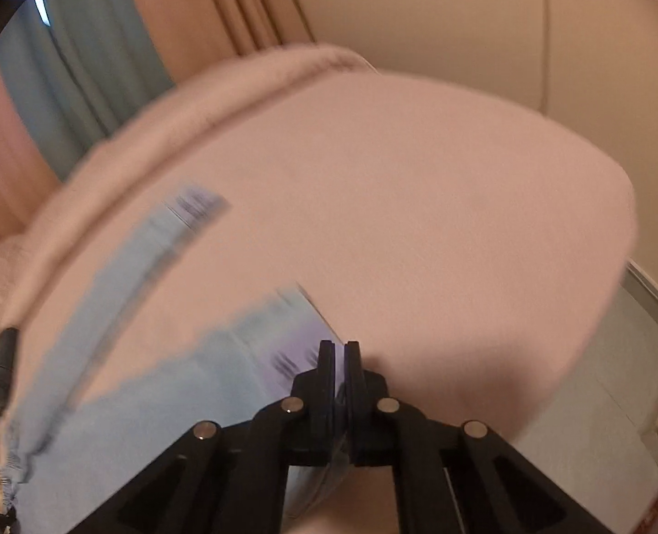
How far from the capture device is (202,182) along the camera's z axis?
1.147 ft

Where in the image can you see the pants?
(156, 414)

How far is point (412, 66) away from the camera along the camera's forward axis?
0.71 meters

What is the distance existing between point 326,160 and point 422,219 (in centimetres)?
13.1

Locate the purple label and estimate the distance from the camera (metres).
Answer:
(303, 341), 0.156 metres

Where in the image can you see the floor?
(592, 391)

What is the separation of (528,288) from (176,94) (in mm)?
1226

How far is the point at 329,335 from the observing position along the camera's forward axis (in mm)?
153

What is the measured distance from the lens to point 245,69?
1.765 ft

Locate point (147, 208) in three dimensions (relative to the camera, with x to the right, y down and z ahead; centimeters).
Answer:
(-29.9, -9.8, 38.5)

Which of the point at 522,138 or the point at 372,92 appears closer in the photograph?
the point at 522,138

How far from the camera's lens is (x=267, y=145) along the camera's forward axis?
348 mm

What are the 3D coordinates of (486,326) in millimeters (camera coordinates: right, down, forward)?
(83, 31, 128)

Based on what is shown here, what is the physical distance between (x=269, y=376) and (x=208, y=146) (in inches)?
18.13

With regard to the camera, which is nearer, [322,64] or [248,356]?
[248,356]

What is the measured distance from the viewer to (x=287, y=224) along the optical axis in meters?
0.23

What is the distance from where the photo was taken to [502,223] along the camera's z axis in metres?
0.16

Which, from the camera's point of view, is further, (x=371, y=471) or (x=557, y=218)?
(x=557, y=218)

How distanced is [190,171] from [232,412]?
1.288 feet

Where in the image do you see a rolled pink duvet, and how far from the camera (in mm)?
(202,112), 487 mm

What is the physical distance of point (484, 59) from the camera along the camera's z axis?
0.48m
